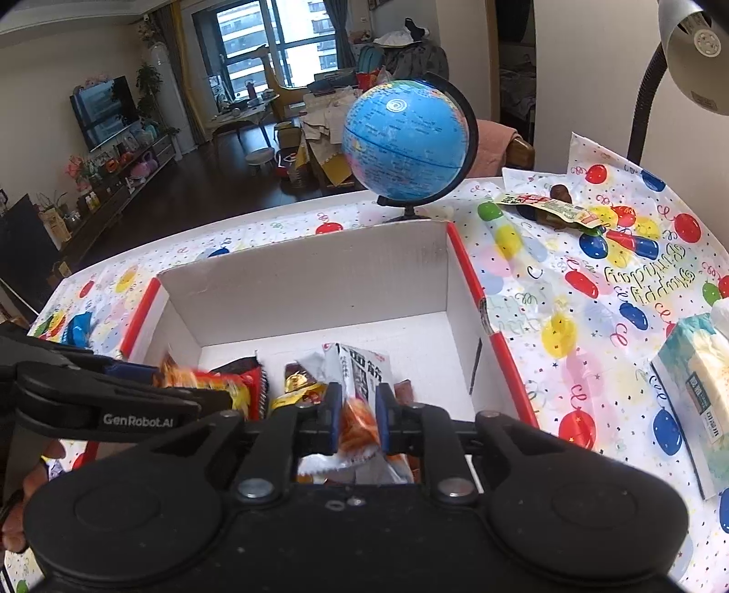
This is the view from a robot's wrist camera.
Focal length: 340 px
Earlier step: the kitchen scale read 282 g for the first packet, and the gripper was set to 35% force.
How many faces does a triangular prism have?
Five
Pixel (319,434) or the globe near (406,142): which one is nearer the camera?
pixel (319,434)
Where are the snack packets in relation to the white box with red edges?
The snack packets are inside the white box.
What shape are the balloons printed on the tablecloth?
Rounded ovals
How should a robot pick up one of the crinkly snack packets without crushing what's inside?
Grip it gently by its edge.
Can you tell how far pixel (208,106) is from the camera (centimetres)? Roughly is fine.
382
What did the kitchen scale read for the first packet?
282 g
